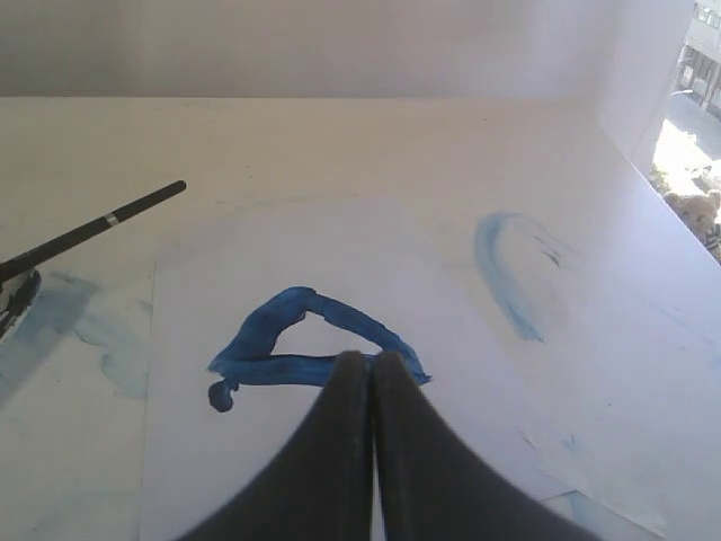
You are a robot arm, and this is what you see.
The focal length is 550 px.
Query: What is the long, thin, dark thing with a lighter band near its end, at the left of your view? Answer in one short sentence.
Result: It looks like the handle of a brush.
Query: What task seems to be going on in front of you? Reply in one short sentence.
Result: Someone or something seems to be painting on a sheet of paper.
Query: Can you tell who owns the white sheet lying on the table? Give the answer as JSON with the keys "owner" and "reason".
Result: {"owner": null, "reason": "I can't tell who owns the sheet from a photo."}
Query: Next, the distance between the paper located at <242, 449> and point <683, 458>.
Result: Approx. 22.9 cm.
